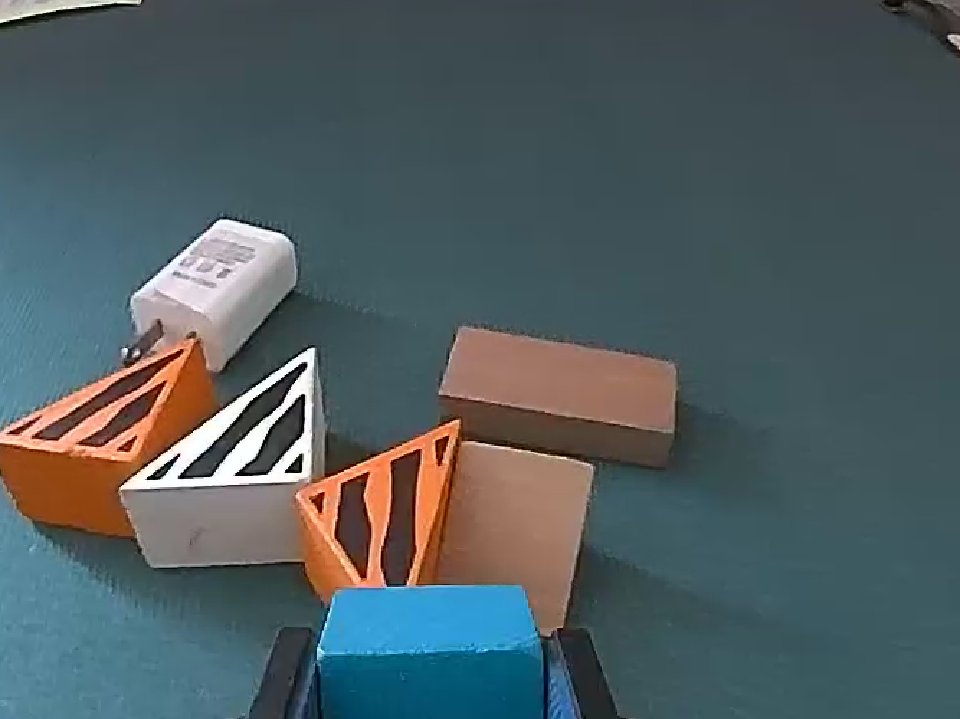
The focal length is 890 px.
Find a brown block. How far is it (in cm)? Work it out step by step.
Location: (511, 388)
Edge pixels: (444, 378), (674, 417)
Size in pixels = √((674 − 444)² + (417 − 378)²) = 233 px
Physical size ≈ 5.8 cm
Distance = focal length × physical size ÷ size in pixels = 890 × 5.8 ÷ 233 = 22.2 cm
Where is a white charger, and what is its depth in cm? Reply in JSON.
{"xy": [223, 285], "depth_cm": 23.5}
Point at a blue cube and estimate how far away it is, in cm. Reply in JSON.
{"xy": [432, 680], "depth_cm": 11.6}
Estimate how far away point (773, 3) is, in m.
0.471
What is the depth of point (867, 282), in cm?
27.7
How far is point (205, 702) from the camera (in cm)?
17.4
